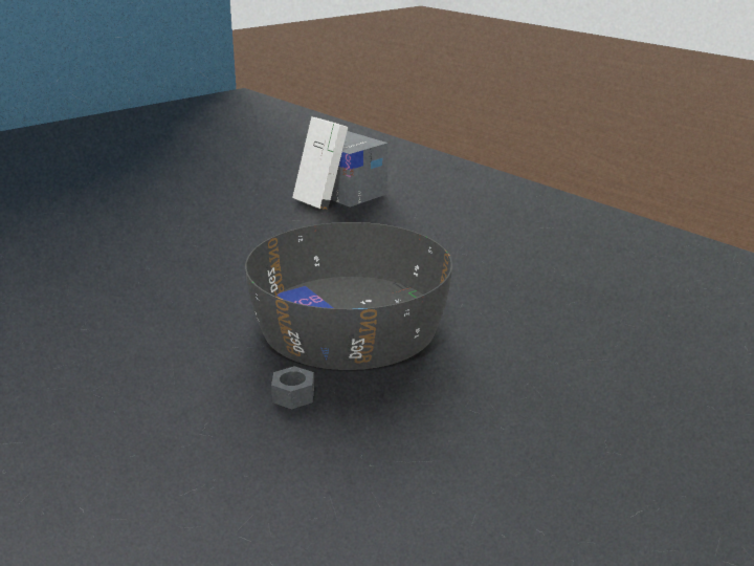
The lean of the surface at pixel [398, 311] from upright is 3°.
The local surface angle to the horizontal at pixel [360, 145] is 2°.
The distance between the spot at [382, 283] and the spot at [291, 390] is 17.3 cm.
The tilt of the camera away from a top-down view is 64°.
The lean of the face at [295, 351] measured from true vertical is 17°.
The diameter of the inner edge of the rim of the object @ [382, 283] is 14.6 cm.
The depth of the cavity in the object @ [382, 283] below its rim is 4.4 cm.
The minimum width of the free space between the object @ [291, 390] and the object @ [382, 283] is 1.9 cm.
